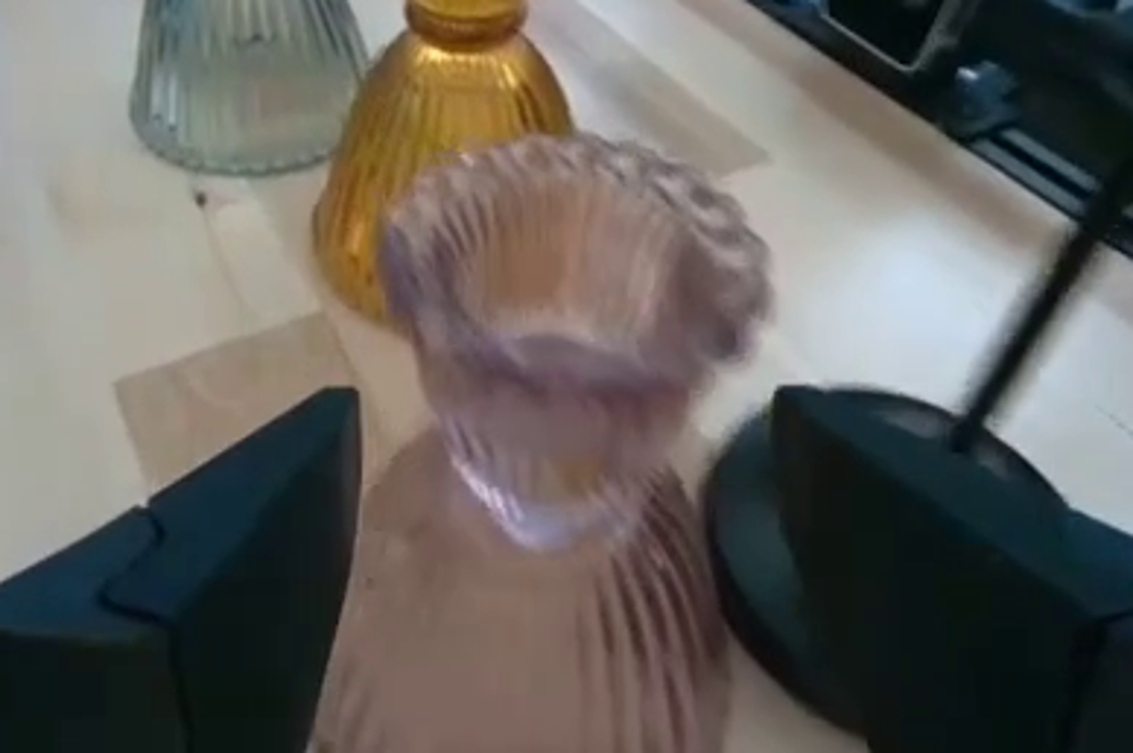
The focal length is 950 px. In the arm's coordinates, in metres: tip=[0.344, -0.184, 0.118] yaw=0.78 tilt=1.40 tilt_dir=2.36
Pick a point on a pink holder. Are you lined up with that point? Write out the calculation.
Pink holder: at (550, 439)
Spot straight below the gripper: (573, 438)
Error right in the picture ≈ -0.003 m
Error up in the picture ≈ -0.014 m
Picture right, in the arm's axes = (cos(yaw), sin(yaw)) = (cos(0.78), sin(0.78)) = (0.711, 0.703)
Picture up, in the arm's axes = (-sin(yaw), cos(yaw)) = (-0.703, 0.711)
Move = error right × picture right + error up × picture up = -0.003 × (0.711, 0.703) + (-0.014) × (-0.703, 0.711) = (0.008, -0.012) m
Target = tip + move = (0.344, -0.184) + (0.008, -0.012) = (0.352, -0.196) m
Length of the move = √(0.008² + (-0.012)²) = 0.014 m
Lined up (within 0.02 m)? 0.014 < 0.02, so yes
